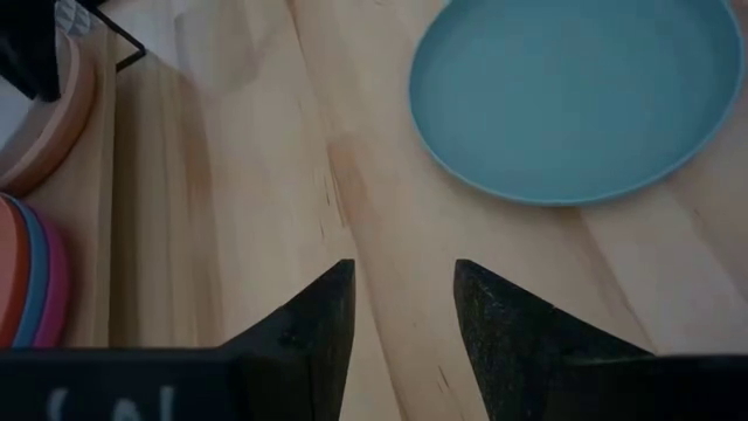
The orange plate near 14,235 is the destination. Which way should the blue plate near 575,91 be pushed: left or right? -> Left
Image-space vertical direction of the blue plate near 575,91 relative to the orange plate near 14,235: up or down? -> Up
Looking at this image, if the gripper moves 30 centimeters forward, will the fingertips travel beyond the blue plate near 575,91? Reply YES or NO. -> YES
